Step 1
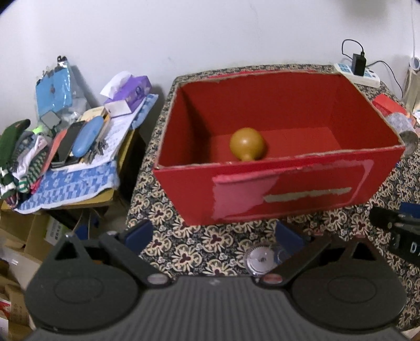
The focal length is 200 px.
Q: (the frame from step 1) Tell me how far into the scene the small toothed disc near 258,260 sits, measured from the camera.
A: 23 centimetres
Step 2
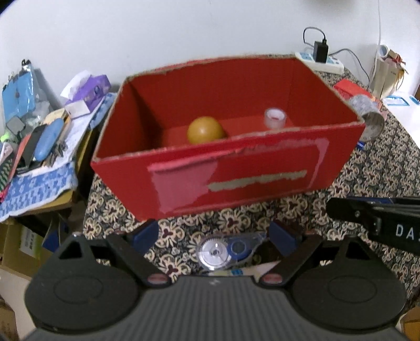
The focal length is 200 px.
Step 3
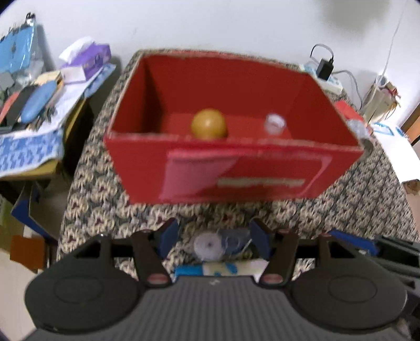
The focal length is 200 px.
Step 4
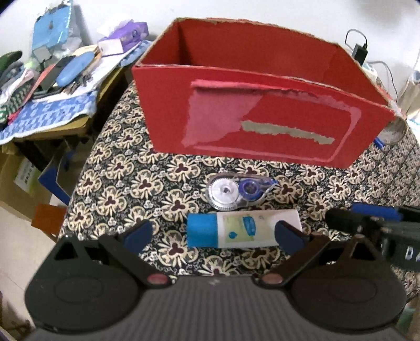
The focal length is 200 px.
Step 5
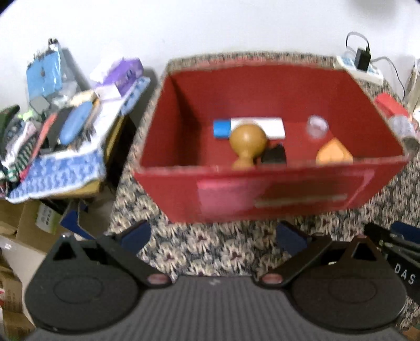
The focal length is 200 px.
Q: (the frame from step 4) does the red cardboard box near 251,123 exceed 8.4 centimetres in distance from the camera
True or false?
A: true
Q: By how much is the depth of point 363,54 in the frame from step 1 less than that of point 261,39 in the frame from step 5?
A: 14 centimetres
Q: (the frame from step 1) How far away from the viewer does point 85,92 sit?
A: 64 centimetres
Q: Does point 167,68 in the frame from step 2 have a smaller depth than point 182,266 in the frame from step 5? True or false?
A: false
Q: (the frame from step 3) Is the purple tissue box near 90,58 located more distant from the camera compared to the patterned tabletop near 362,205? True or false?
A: true
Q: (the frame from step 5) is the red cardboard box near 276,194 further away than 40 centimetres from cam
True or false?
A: false
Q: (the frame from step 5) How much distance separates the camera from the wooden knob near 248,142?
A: 27 centimetres
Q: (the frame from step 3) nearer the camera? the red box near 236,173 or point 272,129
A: the red box near 236,173
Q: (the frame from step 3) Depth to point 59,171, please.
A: 28 centimetres
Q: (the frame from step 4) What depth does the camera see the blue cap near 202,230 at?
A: 18 centimetres
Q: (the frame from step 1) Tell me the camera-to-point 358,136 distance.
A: 25 centimetres
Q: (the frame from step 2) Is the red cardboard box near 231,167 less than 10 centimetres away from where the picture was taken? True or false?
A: false
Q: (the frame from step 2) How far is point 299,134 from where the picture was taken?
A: 17 centimetres
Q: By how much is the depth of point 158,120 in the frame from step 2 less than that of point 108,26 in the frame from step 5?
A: 9 centimetres
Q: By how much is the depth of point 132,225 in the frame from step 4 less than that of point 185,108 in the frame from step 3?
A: 14 centimetres
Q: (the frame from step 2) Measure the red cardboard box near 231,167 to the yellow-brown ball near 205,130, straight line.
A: 12 centimetres
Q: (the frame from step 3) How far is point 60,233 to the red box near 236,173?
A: 26 centimetres
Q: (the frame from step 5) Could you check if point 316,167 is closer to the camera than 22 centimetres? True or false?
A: true
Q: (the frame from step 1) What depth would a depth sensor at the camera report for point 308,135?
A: 35 centimetres
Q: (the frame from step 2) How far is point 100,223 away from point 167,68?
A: 27 centimetres
